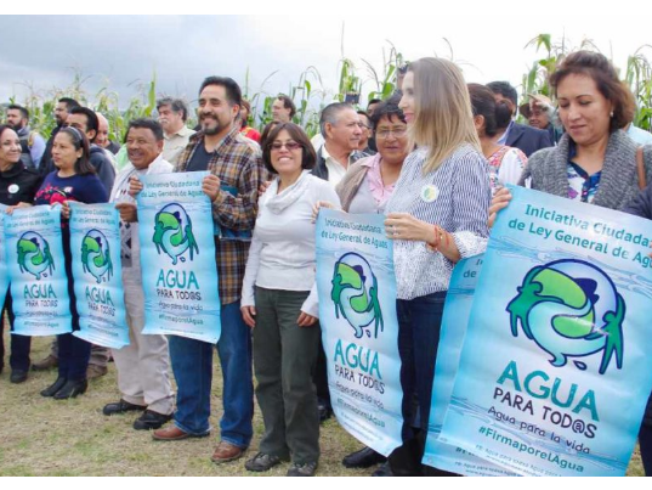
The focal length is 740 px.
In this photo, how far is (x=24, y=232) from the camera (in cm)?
561

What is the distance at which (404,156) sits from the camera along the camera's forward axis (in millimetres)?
3897

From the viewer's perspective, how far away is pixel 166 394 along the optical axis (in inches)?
204

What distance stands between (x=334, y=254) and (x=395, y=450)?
103cm

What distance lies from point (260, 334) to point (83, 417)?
2001 mm

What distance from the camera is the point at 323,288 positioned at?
358cm

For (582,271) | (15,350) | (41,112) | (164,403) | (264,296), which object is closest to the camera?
(582,271)

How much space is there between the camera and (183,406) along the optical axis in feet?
15.7

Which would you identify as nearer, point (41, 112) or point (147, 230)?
point (147, 230)

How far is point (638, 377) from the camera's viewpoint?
229cm

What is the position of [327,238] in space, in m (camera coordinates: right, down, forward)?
(0.01, -0.03, 3.54)

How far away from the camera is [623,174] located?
2.62 m

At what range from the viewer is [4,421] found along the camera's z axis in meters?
5.34

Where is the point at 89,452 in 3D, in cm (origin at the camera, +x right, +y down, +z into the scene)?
(-147, 129, 464)

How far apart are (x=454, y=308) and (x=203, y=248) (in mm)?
1740

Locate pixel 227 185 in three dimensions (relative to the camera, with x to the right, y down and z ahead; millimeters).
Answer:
(-580, -351, 4398)

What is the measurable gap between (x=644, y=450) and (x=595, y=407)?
0.63 feet

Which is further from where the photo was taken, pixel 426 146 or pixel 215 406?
pixel 215 406

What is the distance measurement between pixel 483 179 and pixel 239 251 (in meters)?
1.77

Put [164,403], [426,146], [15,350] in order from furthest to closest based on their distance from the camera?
[15,350], [164,403], [426,146]

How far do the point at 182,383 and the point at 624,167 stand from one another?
10.2ft

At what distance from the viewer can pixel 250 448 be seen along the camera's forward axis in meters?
4.58

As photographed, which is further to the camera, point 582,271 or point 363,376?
point 363,376
